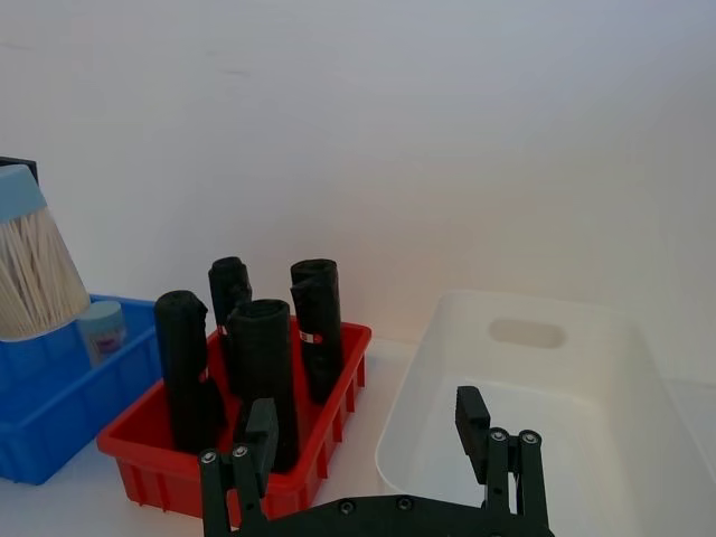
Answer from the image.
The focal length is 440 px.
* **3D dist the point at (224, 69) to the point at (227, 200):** 168 mm.
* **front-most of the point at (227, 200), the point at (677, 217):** The point at (677, 217).
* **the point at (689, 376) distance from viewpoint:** 521 mm.
